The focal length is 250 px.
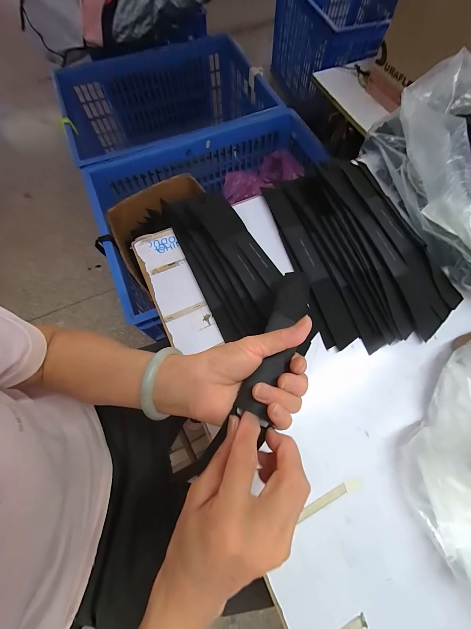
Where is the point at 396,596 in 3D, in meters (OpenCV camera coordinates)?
(0.170, 0.296, 0.268)

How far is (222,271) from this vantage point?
38.5cm

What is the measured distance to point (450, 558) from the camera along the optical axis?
258 mm

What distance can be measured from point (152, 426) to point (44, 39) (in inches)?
60.93

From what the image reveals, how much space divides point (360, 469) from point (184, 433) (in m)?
0.265

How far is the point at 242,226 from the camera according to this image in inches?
16.86

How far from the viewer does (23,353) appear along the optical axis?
0.791 ft

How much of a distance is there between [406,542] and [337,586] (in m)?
0.090

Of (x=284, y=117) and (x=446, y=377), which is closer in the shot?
(x=446, y=377)

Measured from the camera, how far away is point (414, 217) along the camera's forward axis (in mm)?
393

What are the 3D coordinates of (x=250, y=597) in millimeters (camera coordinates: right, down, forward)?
(20, 364, 330)

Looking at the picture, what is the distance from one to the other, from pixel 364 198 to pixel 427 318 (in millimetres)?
206

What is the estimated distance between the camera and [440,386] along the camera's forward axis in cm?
32.1

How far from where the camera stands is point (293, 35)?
1527mm

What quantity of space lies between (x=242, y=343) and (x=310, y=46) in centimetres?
203.8

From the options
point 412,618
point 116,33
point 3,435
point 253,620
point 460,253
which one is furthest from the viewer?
point 116,33

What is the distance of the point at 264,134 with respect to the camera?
0.999 meters

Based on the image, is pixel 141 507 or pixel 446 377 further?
pixel 141 507

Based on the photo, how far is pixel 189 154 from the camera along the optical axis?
94.8cm

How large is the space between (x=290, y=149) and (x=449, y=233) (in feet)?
2.824

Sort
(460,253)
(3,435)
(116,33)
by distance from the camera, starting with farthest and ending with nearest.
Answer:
(116,33) → (460,253) → (3,435)

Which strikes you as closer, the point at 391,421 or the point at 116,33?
the point at 391,421

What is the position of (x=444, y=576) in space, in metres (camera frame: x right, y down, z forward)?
(0.220, 0.276, 0.269)
